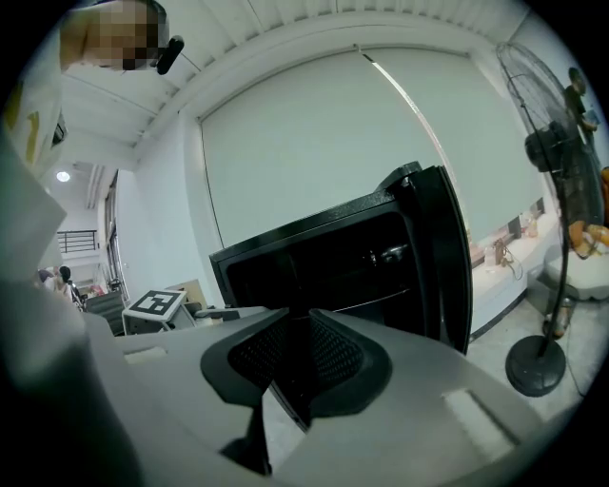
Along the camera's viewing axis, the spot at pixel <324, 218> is 199 mm out.
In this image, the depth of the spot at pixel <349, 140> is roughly 755 mm.
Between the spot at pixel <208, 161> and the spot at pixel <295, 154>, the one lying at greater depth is the spot at pixel <208, 161>.
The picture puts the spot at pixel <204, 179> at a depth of 1008 mm.
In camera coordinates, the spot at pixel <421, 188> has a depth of 129 mm.
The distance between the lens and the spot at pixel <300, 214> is 867 mm.
